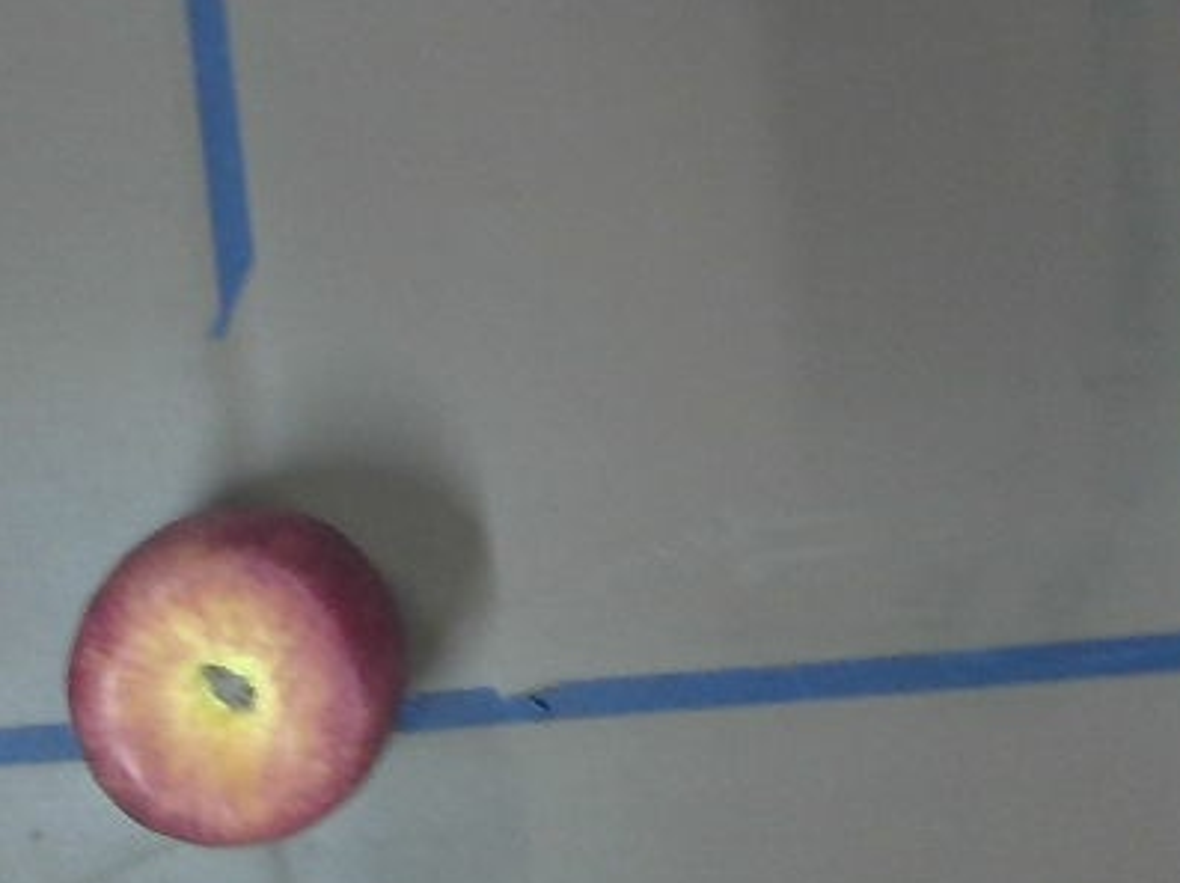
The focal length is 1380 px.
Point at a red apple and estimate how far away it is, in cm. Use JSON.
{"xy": [236, 667], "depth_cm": 29.1}
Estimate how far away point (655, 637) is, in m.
0.347
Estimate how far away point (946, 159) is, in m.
0.331
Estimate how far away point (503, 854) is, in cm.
35.5
